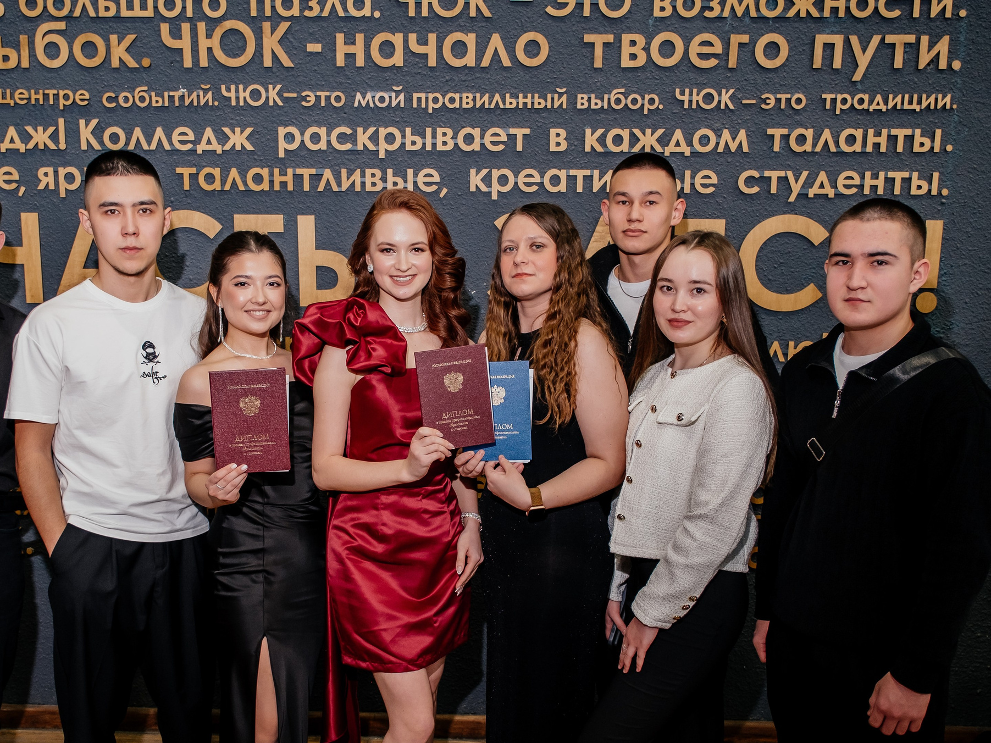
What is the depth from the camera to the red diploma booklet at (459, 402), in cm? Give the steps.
Opposite edges: (449, 347), (461, 448)
Actual size parallel to the image plane ≈ 21.5 cm
Size in pixels = √((461 − 449)² + (448 − 347)²) = 102 px
Focal length ≈ 1050 px
Depth = focal length × actual size / size in pixels = 1050 × 21.5 / 102 = 221.3 cm
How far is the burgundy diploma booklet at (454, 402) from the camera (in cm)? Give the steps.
Opposite edges: (449, 347), (461, 447)
Actual size parallel to the image plane ≈ 21.4 cm
Size in pixels = √((461 − 449)² + (447 − 347)²) = 101 px
Depth = focal length × actual size / size in pixels = 1050 × 21.4 / 101 = 222.5 cm
